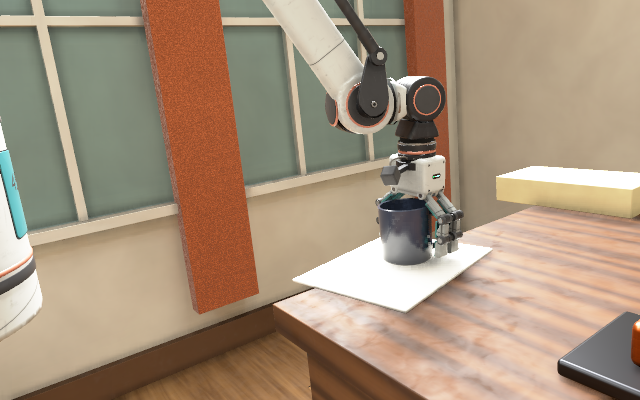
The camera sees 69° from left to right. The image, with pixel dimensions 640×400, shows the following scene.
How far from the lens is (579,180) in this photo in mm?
1015

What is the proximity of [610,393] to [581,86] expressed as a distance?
2095 millimetres

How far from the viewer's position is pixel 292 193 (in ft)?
7.13

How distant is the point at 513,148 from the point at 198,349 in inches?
73.71

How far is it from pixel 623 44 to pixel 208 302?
2041 mm

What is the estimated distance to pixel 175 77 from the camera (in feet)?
5.53

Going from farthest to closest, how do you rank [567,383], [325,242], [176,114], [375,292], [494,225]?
[325,242], [176,114], [494,225], [375,292], [567,383]

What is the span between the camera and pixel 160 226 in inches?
72.43

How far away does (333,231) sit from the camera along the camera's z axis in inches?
92.08

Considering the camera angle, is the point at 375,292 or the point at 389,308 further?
the point at 375,292

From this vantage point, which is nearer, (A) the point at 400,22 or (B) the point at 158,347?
(B) the point at 158,347

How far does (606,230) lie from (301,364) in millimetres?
1332

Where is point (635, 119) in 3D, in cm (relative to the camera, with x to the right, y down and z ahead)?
(135.4, -34.6, 200.7)

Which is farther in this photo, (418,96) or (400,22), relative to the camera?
(400,22)

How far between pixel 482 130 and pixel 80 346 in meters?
2.23

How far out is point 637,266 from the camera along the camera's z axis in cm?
69.8

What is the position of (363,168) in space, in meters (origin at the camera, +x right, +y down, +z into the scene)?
(0.214, -0.155, 2.296)

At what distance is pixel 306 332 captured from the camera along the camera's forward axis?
2.054ft

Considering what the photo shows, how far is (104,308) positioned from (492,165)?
207.6cm

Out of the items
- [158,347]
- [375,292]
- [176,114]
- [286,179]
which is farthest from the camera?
[286,179]

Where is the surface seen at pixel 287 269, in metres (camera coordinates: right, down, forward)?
(-0.153, 0.328, 2.208)

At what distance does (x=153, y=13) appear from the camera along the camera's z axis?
161.6 cm

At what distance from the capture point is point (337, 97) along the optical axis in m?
0.69
